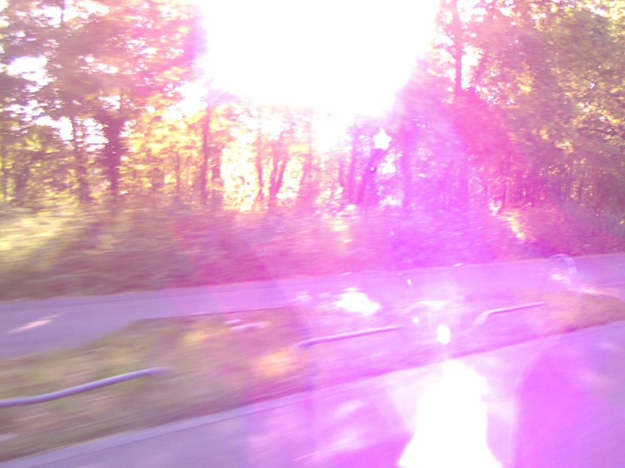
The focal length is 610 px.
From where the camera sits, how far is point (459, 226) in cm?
1529

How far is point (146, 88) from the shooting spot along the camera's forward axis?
16572 millimetres

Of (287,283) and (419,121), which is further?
(419,121)

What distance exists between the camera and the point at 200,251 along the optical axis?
33.5 feet

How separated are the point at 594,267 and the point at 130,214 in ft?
33.2

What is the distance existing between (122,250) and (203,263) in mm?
1343

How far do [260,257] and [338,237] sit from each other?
187 centimetres

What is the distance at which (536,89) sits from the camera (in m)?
14.8

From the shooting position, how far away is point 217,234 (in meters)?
10.7

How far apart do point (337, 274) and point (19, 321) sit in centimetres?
556

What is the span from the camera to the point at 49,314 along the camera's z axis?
25.5 feet

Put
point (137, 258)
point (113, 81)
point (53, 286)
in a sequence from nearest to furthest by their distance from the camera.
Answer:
1. point (53, 286)
2. point (137, 258)
3. point (113, 81)

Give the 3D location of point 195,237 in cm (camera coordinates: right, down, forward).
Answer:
(-186, 5, 1026)

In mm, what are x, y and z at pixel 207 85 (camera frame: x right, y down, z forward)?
(-2384, -3306, 14302)

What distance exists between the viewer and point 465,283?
1085 centimetres

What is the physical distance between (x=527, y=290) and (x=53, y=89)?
44.6ft

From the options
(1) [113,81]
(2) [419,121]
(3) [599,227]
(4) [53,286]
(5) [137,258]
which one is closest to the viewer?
(4) [53,286]

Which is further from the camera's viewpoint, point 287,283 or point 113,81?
point 113,81

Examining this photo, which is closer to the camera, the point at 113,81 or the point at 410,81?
the point at 410,81

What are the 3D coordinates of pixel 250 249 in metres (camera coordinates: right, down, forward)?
(-1.04, 0.25, 10.81)

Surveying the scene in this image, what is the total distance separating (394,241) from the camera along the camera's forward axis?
1291 cm

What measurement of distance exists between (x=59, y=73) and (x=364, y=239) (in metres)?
8.37

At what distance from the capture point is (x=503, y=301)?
889cm
